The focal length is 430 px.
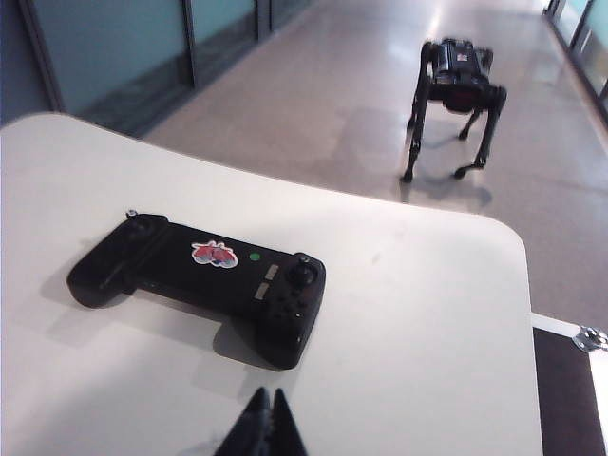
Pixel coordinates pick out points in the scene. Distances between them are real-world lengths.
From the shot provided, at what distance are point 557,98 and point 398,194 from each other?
161.4cm

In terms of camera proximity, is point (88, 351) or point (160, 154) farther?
point (160, 154)

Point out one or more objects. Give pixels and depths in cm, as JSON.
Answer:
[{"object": "remote control", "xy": [199, 272], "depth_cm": 39.8}]

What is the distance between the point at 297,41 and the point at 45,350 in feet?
10.477

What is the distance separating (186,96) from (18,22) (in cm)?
104.1

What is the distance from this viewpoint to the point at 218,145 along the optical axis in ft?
6.534

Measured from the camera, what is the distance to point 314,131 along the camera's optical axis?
2156 millimetres

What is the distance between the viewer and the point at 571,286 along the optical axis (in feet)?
4.674

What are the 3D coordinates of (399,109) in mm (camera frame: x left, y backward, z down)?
(-503, -2419, -654)

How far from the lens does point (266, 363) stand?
1.185 feet

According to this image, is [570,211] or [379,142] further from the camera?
[379,142]

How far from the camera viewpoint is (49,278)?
0.417 m

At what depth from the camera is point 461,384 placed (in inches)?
14.04

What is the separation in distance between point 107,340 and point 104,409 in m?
0.063

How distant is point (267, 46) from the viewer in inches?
121.09

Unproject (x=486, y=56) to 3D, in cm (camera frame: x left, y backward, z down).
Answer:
(-77.0, -188.5, -73.8)

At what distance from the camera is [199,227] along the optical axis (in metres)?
0.488

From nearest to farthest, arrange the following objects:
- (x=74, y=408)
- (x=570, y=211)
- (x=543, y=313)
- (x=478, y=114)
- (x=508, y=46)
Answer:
(x=74, y=408) → (x=543, y=313) → (x=570, y=211) → (x=478, y=114) → (x=508, y=46)
